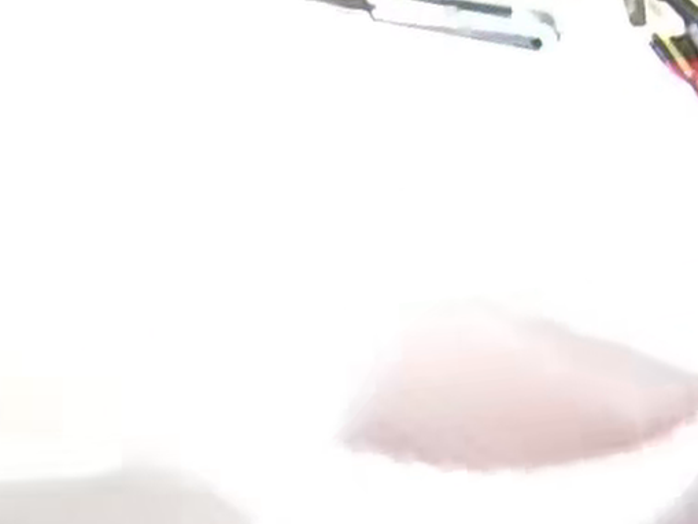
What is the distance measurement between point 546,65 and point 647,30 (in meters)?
0.050

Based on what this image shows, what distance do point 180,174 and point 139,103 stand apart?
31 millimetres

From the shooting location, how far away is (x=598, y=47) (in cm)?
41.4

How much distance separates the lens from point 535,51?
404 mm

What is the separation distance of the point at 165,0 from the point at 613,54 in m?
0.171

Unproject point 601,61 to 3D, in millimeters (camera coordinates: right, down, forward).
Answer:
(95, -75, 408)

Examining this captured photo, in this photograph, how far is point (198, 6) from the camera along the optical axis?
16.35 inches

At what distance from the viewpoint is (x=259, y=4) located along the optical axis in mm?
418

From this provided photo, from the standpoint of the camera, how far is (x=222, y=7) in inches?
16.39

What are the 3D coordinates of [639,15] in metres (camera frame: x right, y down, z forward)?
(0.114, -0.097, 0.428)

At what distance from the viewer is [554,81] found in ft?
1.316

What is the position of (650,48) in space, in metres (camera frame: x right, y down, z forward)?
(0.115, -0.081, 0.415)

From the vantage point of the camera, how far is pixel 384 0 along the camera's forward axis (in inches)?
16.50

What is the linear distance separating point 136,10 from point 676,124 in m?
0.205

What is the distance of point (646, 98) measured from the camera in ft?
1.308

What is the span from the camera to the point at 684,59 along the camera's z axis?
412 mm
